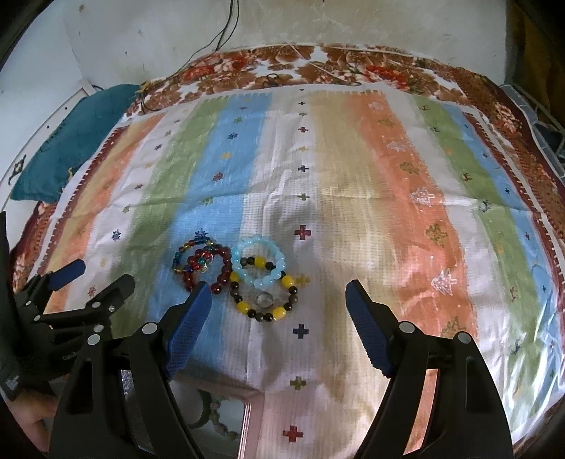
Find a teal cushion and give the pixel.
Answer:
(67, 141)

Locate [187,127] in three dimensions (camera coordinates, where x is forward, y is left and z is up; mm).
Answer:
(456, 232, 255)

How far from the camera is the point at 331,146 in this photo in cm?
35.3

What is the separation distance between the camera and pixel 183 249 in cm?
28.2

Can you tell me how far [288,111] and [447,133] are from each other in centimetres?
39.2

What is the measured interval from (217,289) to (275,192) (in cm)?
15.4

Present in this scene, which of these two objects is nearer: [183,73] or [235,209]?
[235,209]

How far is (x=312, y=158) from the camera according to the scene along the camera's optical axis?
1.116ft

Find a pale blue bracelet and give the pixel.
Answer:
(259, 261)

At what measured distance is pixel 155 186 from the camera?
14.23 inches

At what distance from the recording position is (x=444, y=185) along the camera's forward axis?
29.1cm

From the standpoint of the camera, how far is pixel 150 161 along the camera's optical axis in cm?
40.7

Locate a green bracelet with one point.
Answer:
(208, 410)

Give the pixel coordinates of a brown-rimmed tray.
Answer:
(247, 423)

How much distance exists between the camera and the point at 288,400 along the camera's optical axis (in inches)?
6.62

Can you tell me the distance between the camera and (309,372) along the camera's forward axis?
7.17 inches

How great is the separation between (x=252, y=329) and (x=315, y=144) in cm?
31.1

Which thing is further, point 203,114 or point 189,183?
point 203,114

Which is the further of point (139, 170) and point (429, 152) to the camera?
point (139, 170)

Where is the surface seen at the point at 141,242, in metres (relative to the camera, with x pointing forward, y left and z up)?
(0.297, 0.226, -0.018)

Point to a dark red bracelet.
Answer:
(220, 271)

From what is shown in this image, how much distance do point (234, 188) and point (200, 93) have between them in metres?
0.506
